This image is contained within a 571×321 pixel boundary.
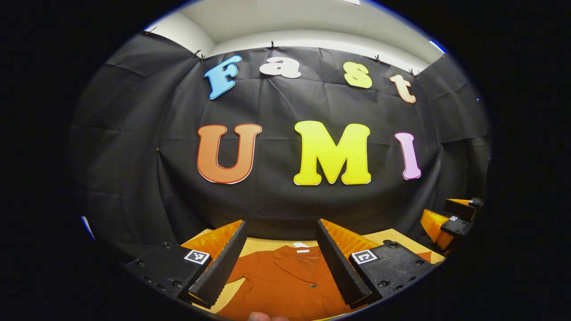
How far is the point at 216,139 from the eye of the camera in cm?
63.1

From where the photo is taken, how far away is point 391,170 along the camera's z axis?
0.57 m

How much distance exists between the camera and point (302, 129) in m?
0.61

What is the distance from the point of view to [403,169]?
22.52 inches

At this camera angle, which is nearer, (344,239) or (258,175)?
(344,239)

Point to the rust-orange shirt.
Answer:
[285, 281]

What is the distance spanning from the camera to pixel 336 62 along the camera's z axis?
0.66m

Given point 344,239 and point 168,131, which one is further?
point 168,131

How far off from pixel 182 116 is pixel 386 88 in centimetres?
132.3

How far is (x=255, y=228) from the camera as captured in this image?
24.54 inches

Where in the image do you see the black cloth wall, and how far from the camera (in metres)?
(276, 200), 0.598 metres

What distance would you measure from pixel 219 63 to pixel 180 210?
3.589 ft

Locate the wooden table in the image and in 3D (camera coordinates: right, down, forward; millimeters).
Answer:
(263, 245), at (-103, 462, 589)

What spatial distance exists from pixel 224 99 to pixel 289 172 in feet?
1.84

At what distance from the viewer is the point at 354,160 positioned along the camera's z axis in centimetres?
58.0

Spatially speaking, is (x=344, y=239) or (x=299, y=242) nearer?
(x=344, y=239)

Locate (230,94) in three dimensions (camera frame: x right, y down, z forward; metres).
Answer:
(-0.288, -0.421, 0.648)

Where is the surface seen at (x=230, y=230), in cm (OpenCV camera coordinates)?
(-5.2, 7.4, 11.8)

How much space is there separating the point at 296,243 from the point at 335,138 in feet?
2.00

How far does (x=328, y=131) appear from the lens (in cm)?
60.5
